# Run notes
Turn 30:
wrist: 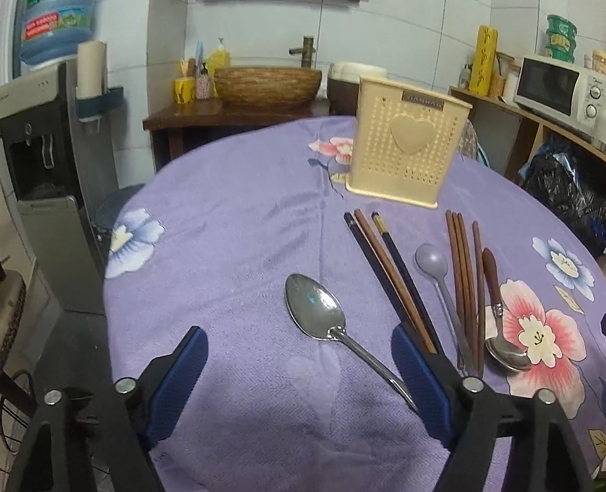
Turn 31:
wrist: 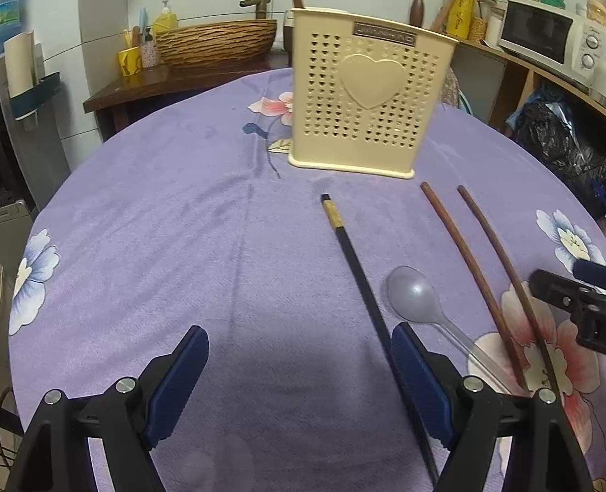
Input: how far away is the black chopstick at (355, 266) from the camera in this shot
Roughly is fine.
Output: 19 cm
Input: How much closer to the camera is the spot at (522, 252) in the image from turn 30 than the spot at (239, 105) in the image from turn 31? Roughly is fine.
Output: 8 cm
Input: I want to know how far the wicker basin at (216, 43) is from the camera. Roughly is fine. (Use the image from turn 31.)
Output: 58 cm
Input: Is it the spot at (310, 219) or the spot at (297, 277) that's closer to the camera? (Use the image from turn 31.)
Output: the spot at (297, 277)
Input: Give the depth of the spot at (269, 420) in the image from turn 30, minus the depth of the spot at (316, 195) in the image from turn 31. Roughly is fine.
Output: -10 cm
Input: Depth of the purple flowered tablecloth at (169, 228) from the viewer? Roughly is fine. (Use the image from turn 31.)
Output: 20 cm
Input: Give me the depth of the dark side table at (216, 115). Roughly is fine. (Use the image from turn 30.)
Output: 77 cm
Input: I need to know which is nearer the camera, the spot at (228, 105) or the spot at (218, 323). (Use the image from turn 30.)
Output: the spot at (218, 323)
